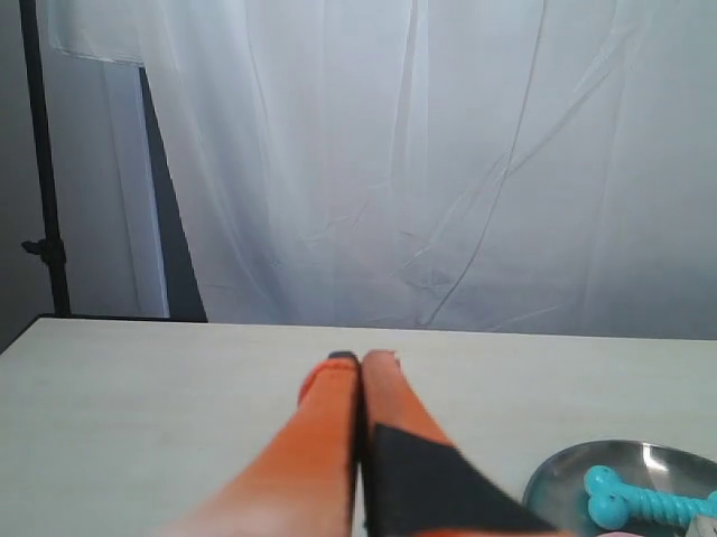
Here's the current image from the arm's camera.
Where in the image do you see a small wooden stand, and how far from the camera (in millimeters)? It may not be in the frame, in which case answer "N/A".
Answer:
N/A
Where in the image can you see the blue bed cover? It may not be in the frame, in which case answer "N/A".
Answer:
N/A
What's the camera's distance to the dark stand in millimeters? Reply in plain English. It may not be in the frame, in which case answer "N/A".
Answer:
Estimated at 791 mm.
